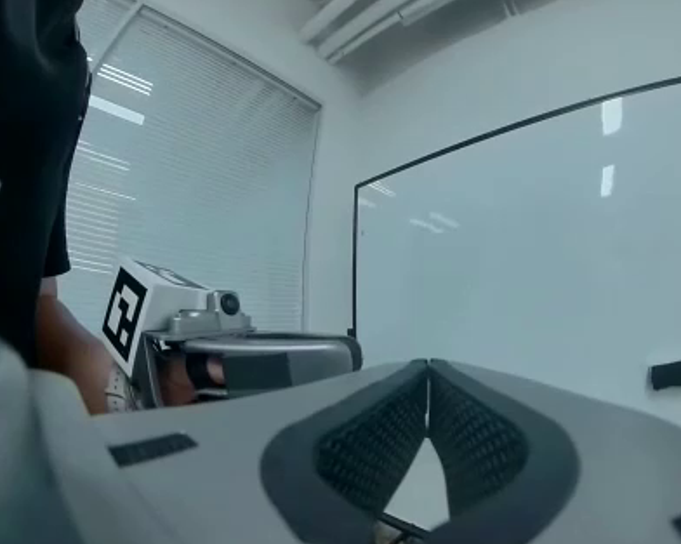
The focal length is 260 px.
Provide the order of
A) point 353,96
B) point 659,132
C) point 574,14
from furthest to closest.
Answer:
point 353,96 → point 574,14 → point 659,132

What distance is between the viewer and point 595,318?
1.327 feet

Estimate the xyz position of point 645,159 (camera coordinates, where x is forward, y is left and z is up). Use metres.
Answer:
(0.290, -0.670, 0.242)

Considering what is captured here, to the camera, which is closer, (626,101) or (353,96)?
(626,101)

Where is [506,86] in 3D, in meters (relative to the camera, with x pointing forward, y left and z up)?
(0.828, -0.698, 0.844)

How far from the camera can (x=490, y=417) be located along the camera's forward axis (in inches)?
2.83

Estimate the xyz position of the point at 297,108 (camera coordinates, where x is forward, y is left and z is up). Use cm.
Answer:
(132.7, 28.2, 88.0)

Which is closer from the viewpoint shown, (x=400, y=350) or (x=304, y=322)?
(x=400, y=350)

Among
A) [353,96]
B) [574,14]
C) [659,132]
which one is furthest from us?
[353,96]

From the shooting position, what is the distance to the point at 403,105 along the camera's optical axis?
1314mm

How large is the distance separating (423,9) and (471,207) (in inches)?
52.22

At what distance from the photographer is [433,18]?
1183mm

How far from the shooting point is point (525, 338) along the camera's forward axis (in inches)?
21.01

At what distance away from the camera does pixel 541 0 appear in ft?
2.066

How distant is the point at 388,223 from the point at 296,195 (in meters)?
0.601

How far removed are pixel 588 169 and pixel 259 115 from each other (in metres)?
1.385

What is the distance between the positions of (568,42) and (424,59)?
855 millimetres

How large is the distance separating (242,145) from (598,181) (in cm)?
136.1

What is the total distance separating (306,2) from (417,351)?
2.183 metres

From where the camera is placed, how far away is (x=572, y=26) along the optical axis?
1.772ft

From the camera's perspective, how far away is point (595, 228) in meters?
0.403

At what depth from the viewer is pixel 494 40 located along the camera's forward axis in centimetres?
86.1

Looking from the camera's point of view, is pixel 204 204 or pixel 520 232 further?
pixel 204 204
